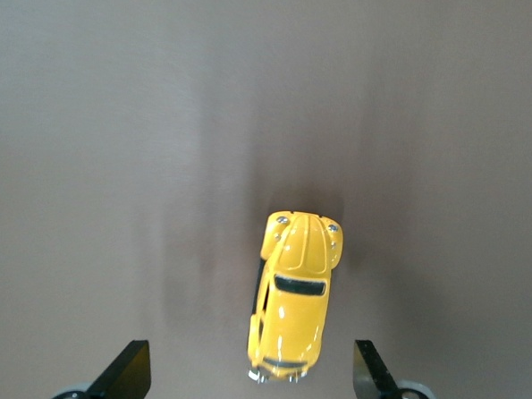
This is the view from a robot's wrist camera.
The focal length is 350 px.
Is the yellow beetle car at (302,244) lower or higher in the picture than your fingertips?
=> Higher
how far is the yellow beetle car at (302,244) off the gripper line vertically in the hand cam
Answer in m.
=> Up 0.044 metres
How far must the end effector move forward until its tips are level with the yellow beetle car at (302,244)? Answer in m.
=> 0.034 metres
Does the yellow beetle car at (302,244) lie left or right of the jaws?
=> Right
